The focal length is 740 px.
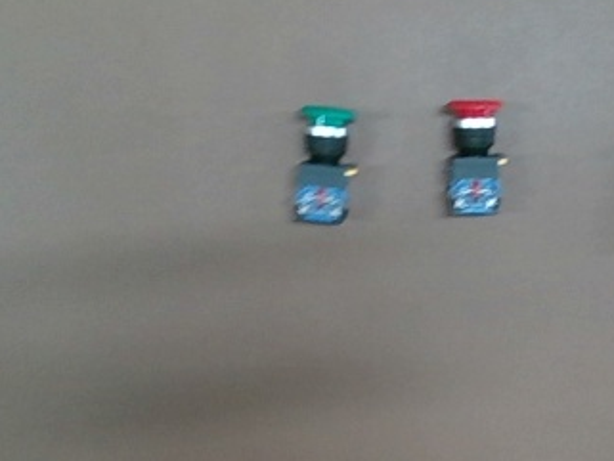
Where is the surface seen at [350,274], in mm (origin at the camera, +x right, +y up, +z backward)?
(33, -33, -553)

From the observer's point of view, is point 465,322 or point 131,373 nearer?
point 465,322

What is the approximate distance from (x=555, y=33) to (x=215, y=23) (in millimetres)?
236

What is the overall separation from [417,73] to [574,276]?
18.7 centimetres

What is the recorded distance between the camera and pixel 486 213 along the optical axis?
0.515 meters

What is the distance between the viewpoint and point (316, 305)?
0.559m

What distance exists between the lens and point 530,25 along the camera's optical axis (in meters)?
0.516

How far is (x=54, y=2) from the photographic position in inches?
21.83

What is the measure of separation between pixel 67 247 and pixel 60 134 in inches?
3.16

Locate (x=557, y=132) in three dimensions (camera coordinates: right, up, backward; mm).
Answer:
(180, 71, -523)

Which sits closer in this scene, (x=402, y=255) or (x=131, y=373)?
(x=402, y=255)

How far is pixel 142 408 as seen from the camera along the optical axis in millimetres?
585

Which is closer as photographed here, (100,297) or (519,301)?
(519,301)

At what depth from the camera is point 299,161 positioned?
1.797 ft

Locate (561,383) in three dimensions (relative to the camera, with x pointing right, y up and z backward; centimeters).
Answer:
(19.6, -11.8, -54.4)

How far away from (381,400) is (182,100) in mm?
263

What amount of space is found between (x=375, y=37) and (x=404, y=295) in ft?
0.605

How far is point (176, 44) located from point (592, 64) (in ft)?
0.951

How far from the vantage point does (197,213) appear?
1.840 feet

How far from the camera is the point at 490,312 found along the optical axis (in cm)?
54.4

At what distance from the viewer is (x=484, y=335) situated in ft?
1.794
